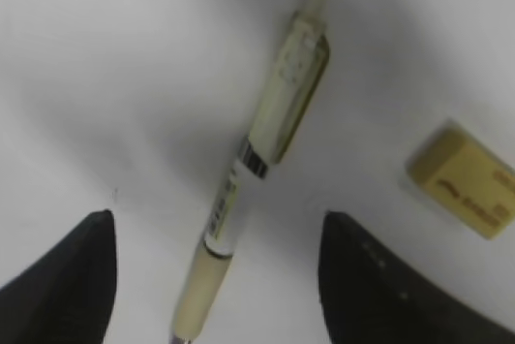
**if the hand moves 1.7 centimetres straight ahead, does it still fall short of the pen**
Yes

**Quick one: fingertip distance to the eraser? [cm]**
9.0 centimetres away.

**Which way should you move, and how far in each direction, so you point directly at the pen? [cm]**
1.5 centimetres right and 0.6 centimetres up, then it's aligned.

